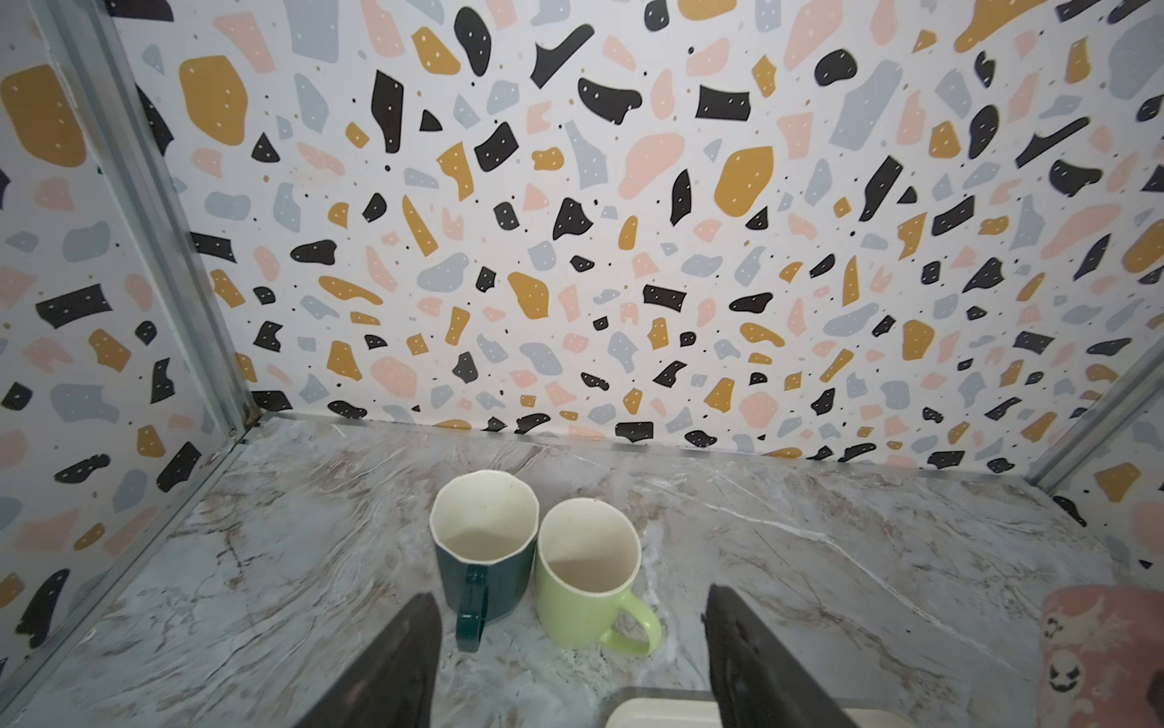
> Is the dark teal mug at pixel (482, 519) narrow enough to fit between fingers that open to 120 millimeters?
yes
> Tell me the move, in the camera's own directions (left/right, up/down, forward/back), that brings the dark teal mug at pixel (482, 519) to where the light green mug at pixel (588, 542) is.
right by 94 millimeters; down by 21 millimeters; forward by 6 millimeters
> So if the light green mug at pixel (588, 542) were to go to where the handle at pixel (474, 595) is, what's that move in the camera's left/right, up/down and forward/back?
left by 81 millimeters; down by 2 millimeters; back by 88 millimeters
